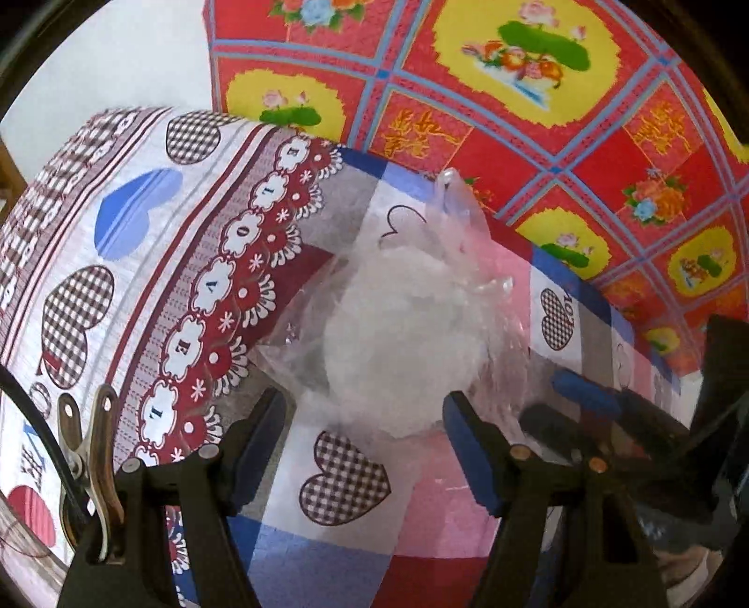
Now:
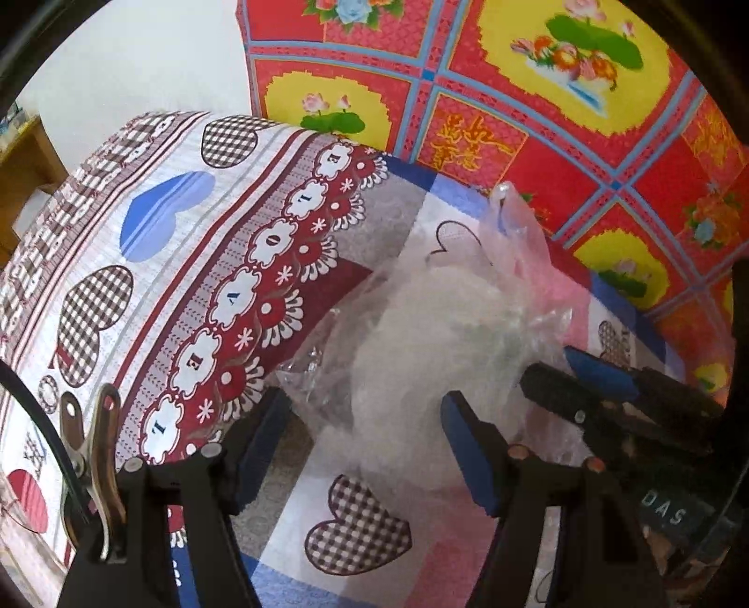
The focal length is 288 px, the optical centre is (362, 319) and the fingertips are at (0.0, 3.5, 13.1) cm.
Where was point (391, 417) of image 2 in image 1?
[359, 378]
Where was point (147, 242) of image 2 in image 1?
[122, 239]
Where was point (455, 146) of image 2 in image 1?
[405, 137]
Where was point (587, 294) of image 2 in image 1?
[528, 265]
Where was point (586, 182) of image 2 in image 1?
[527, 167]
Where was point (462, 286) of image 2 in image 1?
[413, 263]
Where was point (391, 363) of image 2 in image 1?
[355, 331]
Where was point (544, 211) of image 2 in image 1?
[487, 193]
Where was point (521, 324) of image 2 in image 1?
[467, 293]
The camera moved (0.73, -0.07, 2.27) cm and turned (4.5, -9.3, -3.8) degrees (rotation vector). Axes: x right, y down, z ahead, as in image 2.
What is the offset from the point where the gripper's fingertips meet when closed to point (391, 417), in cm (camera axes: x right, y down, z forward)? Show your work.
In image 1: (359, 378)
Lens distortion: too large to triangulate
Depth by eye ~ 12.2 cm
Right of the camera ~ 1.3 cm
Down from the camera ~ 4.4 cm
Offset = (right, down, depth) - fingertips = (1.3, 4.4, 12.2) - (0.0, 3.5, 13.1) = (1.3, 0.9, -0.9) cm
Would the fingertips close on that exact spot? yes
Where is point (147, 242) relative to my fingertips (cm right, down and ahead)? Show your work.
In image 1: (122, 239)
Lens distortion: too large to triangulate
Depth by eye ~ 14.6 cm
Right of the camera ~ -14.3 cm
Down from the camera ~ -5.2 cm
Offset = (right, down, depth) - fingertips = (-14.3, -5.2, 14.6) - (0.0, 3.5, 13.1) = (-14.3, -8.7, 1.5) cm
Would the fingertips close on that exact spot? no
